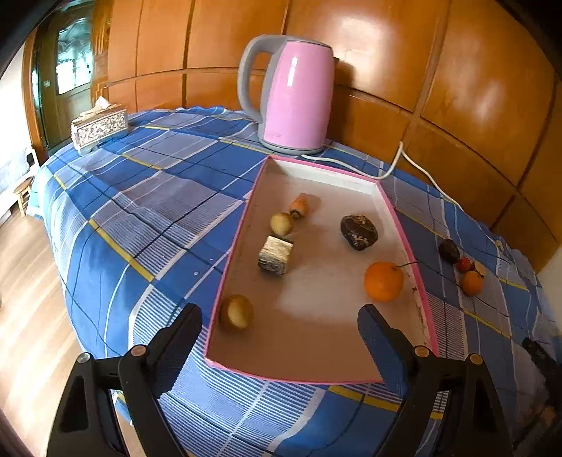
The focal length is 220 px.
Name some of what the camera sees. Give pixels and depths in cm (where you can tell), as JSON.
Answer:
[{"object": "pink kettle", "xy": [292, 95], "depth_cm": 31.3}, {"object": "yellowish fruit", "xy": [236, 311], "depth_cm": 14.2}, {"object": "small pale fruit", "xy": [281, 223], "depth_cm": 21.7}, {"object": "tissue box", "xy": [99, 128]}, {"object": "striped block", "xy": [276, 254], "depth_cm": 17.9}, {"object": "pink-rimmed tray", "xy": [408, 254], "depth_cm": 21.1}]

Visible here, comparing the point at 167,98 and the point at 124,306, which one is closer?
the point at 124,306

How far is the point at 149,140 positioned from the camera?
15.80 inches

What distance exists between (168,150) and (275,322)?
388mm

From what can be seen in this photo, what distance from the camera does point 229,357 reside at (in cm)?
14.0

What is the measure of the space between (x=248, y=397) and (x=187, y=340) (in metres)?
0.086

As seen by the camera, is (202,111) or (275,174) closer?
(275,174)

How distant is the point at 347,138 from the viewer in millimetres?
493

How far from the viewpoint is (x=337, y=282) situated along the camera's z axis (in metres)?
0.201

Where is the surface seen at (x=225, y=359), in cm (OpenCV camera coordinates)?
(-3.9, 8.3, 13.8)

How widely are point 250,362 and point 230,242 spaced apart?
4.75 inches

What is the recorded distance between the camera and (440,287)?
228mm

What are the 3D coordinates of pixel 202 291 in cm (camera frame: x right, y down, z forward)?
(-6.5, 4.0, 17.3)

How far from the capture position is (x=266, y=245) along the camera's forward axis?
18.4cm

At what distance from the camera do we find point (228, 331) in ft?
0.500

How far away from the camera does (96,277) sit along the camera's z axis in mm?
175

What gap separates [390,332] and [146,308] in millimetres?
183

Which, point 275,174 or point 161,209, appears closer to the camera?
point 161,209
